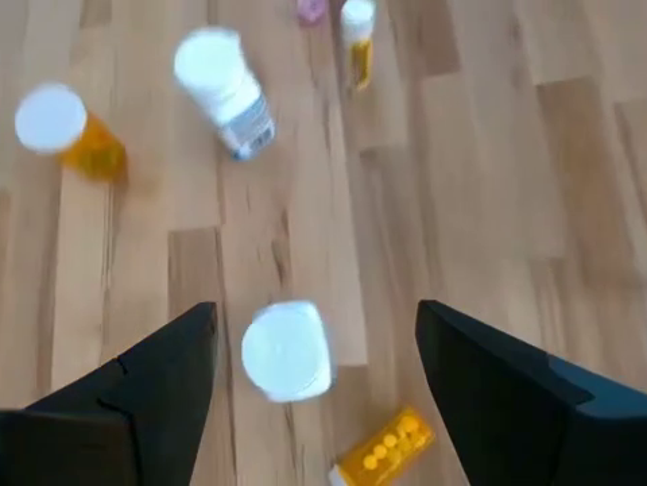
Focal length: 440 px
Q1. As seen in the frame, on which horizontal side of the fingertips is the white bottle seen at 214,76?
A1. left

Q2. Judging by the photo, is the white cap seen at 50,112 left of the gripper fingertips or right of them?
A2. left

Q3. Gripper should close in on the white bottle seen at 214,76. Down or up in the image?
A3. up

